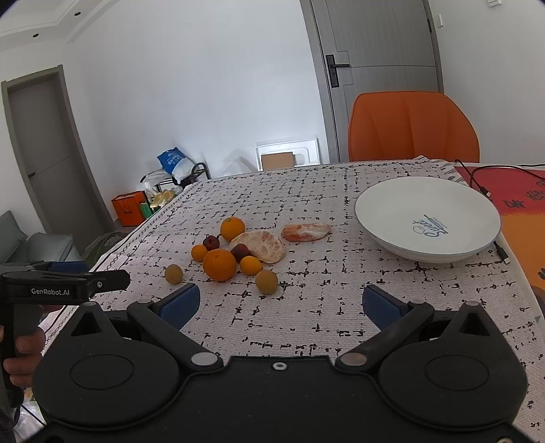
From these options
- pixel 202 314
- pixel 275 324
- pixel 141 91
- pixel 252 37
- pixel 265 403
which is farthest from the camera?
pixel 141 91

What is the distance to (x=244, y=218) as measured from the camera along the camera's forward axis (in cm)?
42.3

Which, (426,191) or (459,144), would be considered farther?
(459,144)

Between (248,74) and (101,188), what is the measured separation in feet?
6.398

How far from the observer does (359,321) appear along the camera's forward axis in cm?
21.5

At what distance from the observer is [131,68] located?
1.620m

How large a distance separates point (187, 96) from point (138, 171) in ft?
3.078

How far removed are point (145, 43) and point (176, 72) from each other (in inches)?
18.11

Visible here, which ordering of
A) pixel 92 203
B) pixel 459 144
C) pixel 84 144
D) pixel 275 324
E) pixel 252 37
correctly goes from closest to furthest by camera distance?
pixel 275 324 → pixel 459 144 → pixel 252 37 → pixel 84 144 → pixel 92 203

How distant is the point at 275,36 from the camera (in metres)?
1.367

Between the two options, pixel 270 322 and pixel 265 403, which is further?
pixel 270 322

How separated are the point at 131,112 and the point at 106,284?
231.6 cm

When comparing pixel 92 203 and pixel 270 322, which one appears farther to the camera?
pixel 92 203

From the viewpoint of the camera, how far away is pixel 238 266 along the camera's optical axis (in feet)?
1.062

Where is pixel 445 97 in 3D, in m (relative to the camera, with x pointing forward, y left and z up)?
(0.658, -0.566, 0.437)

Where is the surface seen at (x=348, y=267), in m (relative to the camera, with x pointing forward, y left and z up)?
(0.281, -0.078, -0.048)

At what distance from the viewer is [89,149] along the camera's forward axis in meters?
2.013

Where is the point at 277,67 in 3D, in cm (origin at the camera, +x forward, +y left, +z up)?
(148.9, 2.2, 106.6)

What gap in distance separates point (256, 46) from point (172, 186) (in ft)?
4.191

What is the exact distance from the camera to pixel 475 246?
0.746ft

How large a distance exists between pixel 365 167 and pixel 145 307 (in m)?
0.535

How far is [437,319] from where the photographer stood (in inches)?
2.93

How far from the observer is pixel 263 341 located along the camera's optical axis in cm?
21.8
